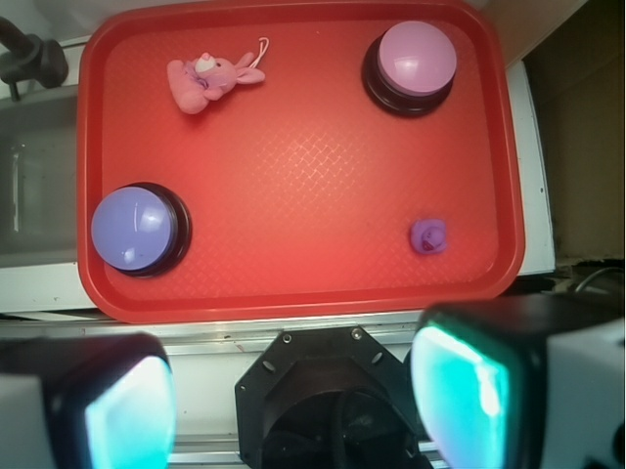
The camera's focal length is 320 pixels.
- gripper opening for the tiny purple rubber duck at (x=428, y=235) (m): 0.030
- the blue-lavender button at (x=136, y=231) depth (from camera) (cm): 25.6
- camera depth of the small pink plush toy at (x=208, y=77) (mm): 275
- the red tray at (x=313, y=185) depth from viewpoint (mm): 298
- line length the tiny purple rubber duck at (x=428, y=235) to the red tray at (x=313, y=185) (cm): 11.2
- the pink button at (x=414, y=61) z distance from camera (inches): 10.9
